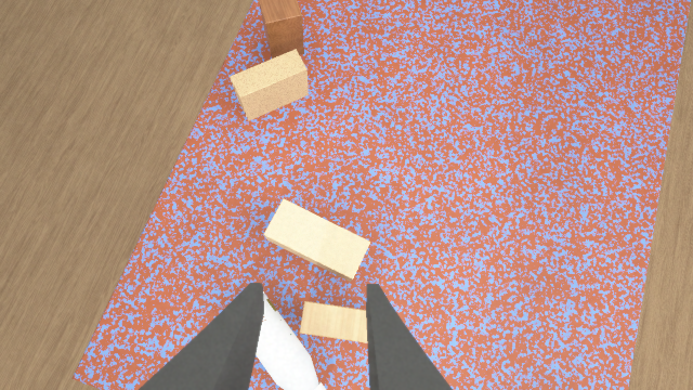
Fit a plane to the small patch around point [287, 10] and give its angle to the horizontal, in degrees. 0 deg
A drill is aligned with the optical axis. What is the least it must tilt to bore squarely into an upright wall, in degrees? 75 deg
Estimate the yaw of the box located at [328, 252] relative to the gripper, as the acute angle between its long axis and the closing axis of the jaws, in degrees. 26 deg
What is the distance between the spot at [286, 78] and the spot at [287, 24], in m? 0.067 m
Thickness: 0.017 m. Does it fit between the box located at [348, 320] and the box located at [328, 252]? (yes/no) yes
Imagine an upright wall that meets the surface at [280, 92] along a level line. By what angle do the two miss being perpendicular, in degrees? 90 deg
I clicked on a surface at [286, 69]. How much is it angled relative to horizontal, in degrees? 1 deg
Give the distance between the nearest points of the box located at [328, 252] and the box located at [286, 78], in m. 0.121 m
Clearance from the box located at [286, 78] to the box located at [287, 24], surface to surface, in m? 0.030 m
